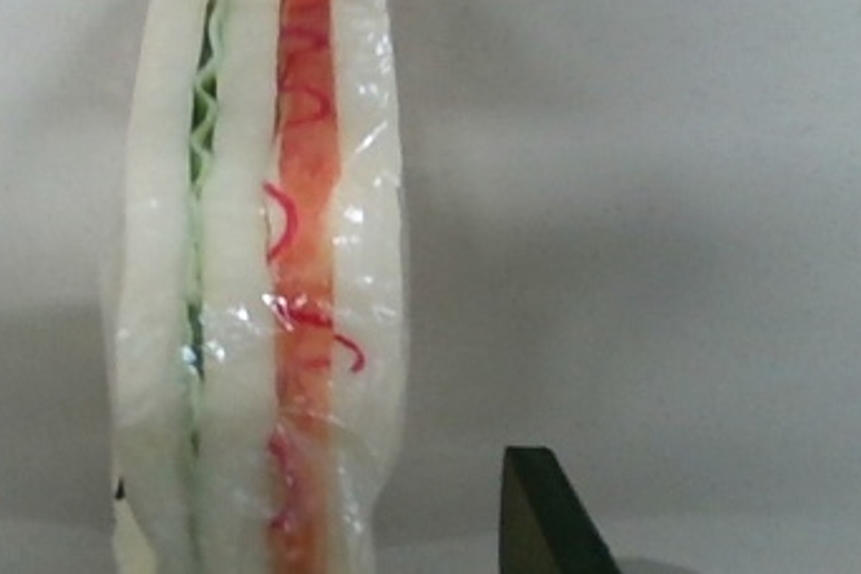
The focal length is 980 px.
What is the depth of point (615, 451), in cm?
24.9
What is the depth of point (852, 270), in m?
0.235
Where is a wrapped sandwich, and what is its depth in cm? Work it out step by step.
Location: (265, 361)
Endpoints: (109, 341), (409, 341)
Apparent size = 409 - 109 = 300 px
True size ≈ 4.6 cm
Distance = focal length · true size / apparent size = 980 · 4.6 / 300 = 15.0 cm
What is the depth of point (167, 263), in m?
0.150
